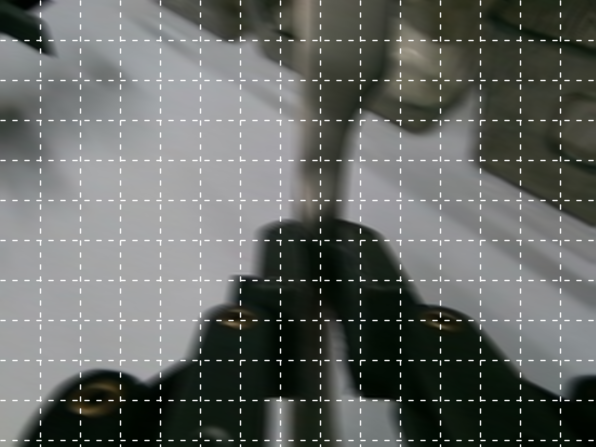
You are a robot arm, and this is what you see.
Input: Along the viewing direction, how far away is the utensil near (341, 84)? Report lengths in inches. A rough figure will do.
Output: roughly 3 inches
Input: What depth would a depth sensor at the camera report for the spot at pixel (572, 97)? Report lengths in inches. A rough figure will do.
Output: roughly 5 inches
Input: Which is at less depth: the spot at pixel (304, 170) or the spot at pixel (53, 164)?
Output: the spot at pixel (304, 170)
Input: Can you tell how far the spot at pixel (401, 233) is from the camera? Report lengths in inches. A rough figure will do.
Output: roughly 8 inches
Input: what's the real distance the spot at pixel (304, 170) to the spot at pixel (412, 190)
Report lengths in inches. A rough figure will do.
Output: roughly 5 inches
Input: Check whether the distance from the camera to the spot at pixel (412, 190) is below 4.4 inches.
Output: no
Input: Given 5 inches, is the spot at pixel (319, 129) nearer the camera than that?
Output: yes
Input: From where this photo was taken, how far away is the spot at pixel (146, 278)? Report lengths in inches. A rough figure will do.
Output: roughly 9 inches
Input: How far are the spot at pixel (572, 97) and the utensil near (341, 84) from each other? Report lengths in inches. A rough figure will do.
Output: roughly 4 inches
